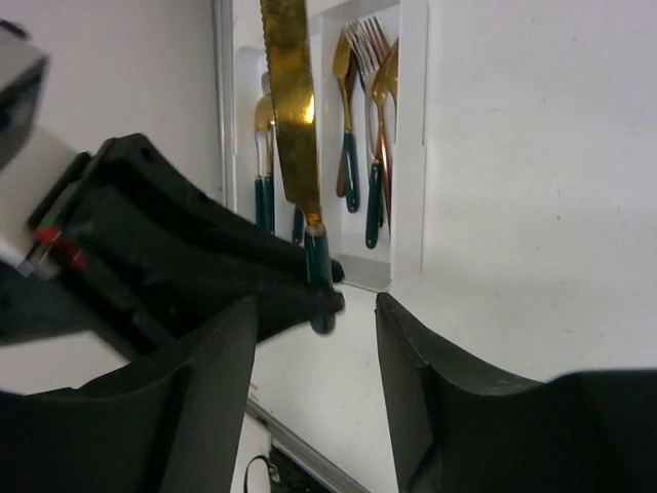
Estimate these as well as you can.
### How big is the gap between the gripper tips and the utensil at (295, 69)?
0.085 m

